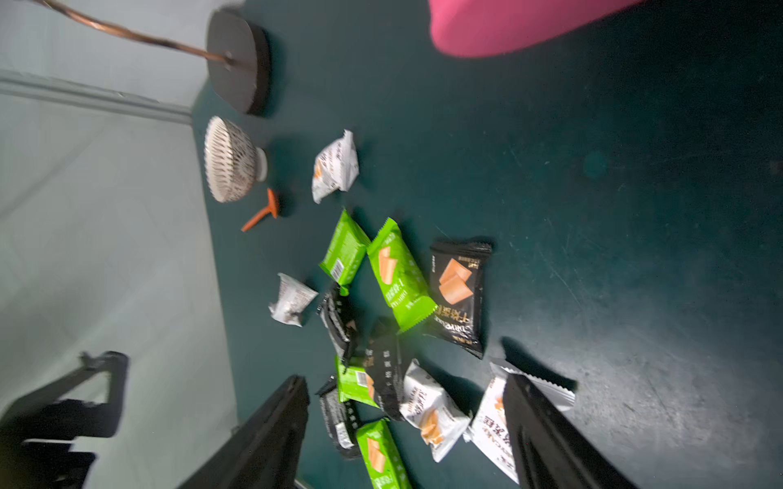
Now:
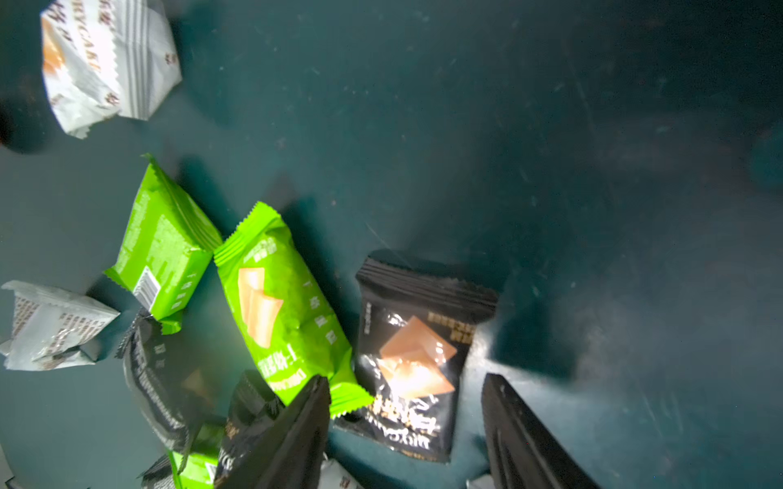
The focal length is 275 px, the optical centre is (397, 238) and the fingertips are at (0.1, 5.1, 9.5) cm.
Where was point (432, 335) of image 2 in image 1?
[460, 266]
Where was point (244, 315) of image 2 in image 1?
[380, 272]
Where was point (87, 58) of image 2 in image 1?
[330, 171]
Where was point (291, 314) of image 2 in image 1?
[401, 265]
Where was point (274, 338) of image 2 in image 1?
[393, 277]
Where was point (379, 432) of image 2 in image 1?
[441, 326]
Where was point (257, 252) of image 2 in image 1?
[387, 240]
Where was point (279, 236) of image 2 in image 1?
[396, 233]
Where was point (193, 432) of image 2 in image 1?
[351, 350]
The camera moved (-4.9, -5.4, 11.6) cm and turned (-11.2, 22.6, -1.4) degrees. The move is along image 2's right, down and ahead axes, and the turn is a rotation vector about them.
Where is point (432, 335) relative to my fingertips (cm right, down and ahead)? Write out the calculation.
Same point in image 1: (460, 266)
Lens distortion: small
Corrected for the turn = (460, 266) rotated by (11.2, -22.6, 1.4) degrees = (350, 212)
Parallax in y = 212 - 335 = -123 px
Pixels from centre = 212 - 238 = -26 px
Depth = (focal length * move down - pixels from centre * move ahead) / parallax = (275 * (-5.4) - (-26) * 11.6) / (-123) = (-1485 - (-301.6)) / (-123) = -1183.4 / (-123) = 9.6 cm
Right of the camera ≈ 1.2 cm
Down from the camera ≈ 3.2 cm
Offset = (right, down, depth) - fingertips = (1.2, 3.2, 9.6) - (0.1, 5.1, 9.5) = (1.1, -1.9, 0.1) cm
Between the fingers? maybe
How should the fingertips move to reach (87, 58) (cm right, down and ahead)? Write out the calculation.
Same point in image 1: (330, 171)
Lens distortion: small
Corrected for the turn = (330, 171) rotated by (11.2, -22.6, 1.4) degrees = (185, 84)
Parallax in x = 185 - 87 = 98 px
Pixels from centre = 185 - 397 = -212 px
Depth = (focal length * move right - pixels from centre * move ahead) / parallax = (275 * (-4.9) - (-212) * 11.6) / 98 = (-1347.5 - (-2459.2)) / 98 = 1111.7 / 98 = 11.3 cm
Right of the camera ≈ -12.9 cm
Down from the camera ≈ -6.9 cm
Offset = (right, down, depth) - fingertips = (-12.9, -6.9, 11.3) - (0.1, 5.1, 9.5) = (-13.0, -12.0, 1.8) cm
Between the fingers? no
